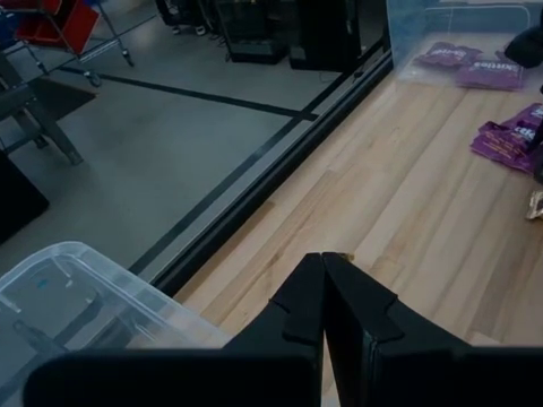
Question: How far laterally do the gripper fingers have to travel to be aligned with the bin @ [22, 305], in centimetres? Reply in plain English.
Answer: 17.5 cm to the left.

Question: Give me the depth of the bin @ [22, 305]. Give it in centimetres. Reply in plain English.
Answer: Its depth is about 22.8 cm.

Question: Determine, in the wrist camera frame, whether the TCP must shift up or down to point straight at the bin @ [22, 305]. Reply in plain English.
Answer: It's down.

